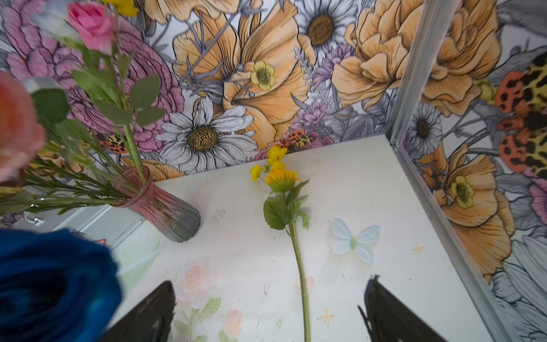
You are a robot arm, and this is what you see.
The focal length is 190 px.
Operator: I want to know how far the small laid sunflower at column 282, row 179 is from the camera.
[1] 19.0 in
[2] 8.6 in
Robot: 1
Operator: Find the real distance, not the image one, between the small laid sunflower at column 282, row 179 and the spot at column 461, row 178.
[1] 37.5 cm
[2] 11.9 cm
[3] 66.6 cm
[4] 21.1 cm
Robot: 1
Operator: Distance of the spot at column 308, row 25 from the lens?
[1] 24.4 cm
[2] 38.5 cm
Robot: 2
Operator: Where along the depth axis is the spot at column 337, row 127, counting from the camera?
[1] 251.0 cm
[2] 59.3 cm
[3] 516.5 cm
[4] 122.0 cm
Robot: 2
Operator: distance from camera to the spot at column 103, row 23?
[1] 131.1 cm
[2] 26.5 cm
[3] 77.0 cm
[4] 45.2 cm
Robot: 2
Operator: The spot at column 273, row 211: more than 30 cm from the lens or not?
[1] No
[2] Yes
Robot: 2
